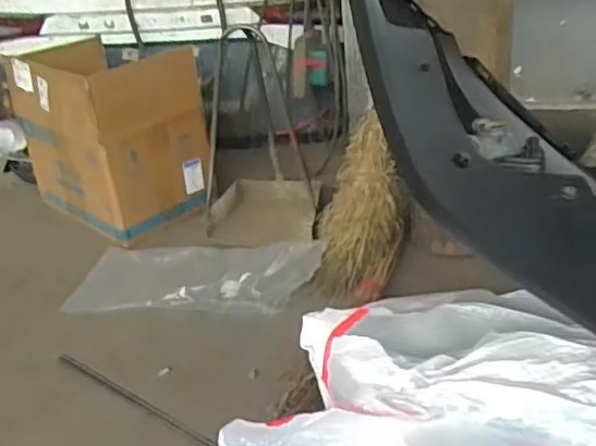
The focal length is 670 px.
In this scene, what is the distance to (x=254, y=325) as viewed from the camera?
4.532ft

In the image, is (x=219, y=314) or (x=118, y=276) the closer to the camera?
(x=219, y=314)

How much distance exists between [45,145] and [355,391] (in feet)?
4.270

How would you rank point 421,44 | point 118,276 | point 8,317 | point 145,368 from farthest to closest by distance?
point 118,276
point 8,317
point 145,368
point 421,44

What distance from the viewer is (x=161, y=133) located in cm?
174.9

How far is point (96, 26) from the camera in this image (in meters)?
2.239

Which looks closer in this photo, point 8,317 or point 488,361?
point 488,361

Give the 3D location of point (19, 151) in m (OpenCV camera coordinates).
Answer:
(-0.982, -0.251, 2.333)

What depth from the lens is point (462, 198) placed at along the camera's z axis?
2.364 ft

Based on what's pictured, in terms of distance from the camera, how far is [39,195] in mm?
2057

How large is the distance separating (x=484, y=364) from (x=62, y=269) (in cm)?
109.2

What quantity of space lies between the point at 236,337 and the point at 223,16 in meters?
1.157

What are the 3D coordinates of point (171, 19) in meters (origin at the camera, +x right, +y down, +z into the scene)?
(-0.416, -0.672, 2.190)

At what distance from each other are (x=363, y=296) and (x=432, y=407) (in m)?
0.456

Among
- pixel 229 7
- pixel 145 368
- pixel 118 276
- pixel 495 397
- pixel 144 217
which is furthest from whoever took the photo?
pixel 229 7

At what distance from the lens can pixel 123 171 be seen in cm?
170.8

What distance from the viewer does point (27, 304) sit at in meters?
1.524

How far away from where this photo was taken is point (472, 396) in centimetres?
100.2

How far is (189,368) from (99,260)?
52.4 cm

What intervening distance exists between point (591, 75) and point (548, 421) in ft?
6.008

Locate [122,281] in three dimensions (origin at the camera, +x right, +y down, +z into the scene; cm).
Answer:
(-41.7, 13.9, 157.9)

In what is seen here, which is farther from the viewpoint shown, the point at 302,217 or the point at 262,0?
the point at 262,0

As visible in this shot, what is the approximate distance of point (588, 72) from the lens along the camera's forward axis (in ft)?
8.088
